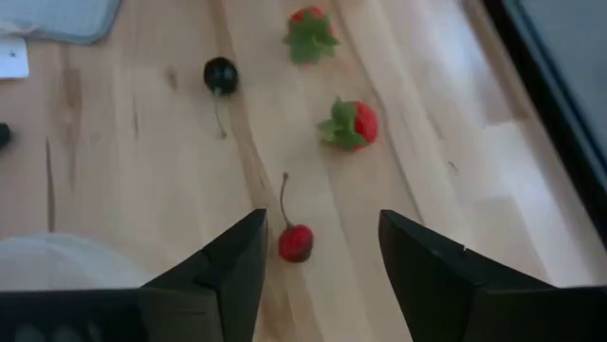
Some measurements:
Question: Is the red strawberry located at [348, 129] small enough across to fit a 7.3 centimetres opening?
Answer: yes

Question: So how far away from us is the red strawberry located at [348, 129] in this picture? Answer in a sentence.
Answer: The camera is 19.9 centimetres from the red strawberry located at [348, 129].

Question: how far away is the thin stem located at [285, 175] from the camera in this shot
Tell me briefly.
Answer: 21.4 centimetres or so.

